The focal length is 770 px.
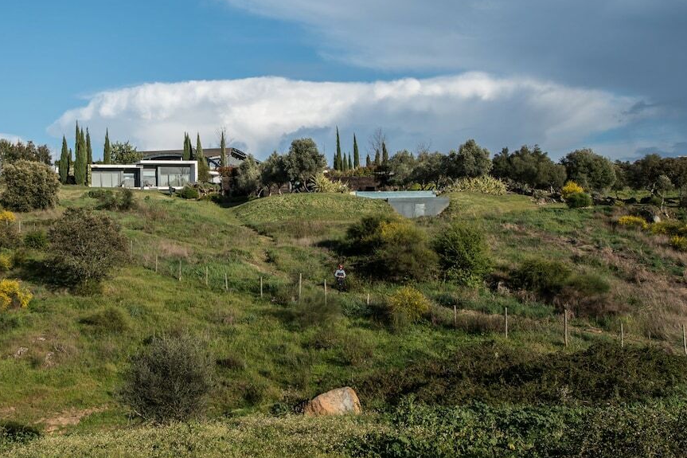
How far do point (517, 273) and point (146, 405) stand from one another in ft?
88.6

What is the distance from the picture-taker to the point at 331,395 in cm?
2738

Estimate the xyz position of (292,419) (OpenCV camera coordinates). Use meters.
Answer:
(-1.67, 5.63, 23.51)

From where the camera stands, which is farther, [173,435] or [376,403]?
[376,403]

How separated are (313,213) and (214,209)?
1071cm

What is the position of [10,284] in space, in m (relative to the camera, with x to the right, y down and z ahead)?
(-16.97, 2.92, 37.15)

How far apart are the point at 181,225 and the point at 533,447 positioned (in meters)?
48.6

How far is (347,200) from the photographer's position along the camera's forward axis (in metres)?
77.8

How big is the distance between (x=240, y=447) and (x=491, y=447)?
529 centimetres

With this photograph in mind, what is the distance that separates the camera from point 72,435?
23.2 m

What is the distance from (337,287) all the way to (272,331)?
10444 millimetres

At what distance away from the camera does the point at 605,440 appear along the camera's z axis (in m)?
12.9

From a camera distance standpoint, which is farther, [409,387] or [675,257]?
[675,257]

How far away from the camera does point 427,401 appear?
1051 inches

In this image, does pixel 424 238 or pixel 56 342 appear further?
pixel 424 238

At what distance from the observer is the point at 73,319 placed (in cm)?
3594

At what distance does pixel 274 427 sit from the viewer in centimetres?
2127

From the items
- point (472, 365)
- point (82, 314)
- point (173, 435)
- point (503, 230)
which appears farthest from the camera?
point (503, 230)

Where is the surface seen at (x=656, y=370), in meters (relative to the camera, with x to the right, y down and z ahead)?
(9.72, 4.45, 27.52)

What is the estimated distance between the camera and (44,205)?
62.8 m

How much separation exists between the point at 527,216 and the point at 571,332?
29.6 m

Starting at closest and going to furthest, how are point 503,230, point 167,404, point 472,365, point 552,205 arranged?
point 167,404 → point 472,365 → point 503,230 → point 552,205

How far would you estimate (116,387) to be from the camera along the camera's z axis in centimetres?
2999
